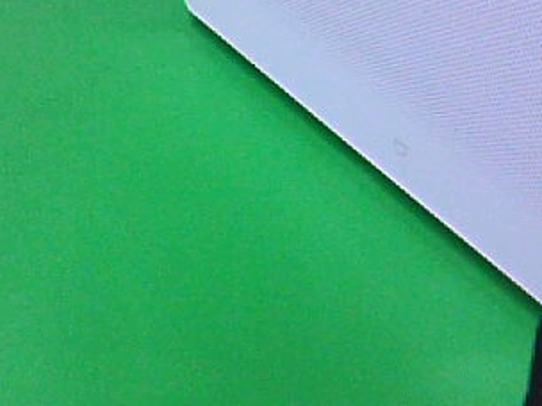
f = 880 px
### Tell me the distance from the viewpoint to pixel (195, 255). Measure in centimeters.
It's 44.7 cm away.

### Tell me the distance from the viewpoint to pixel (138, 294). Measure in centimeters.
It's 43.1 cm away.

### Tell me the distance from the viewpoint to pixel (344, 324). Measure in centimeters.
It's 42.5 cm away.

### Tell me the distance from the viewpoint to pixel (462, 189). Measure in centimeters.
It's 43.2 cm away.

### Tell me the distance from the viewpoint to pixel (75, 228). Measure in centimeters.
It's 45.4 cm away.

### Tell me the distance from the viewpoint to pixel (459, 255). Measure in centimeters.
It's 45.3 cm away.

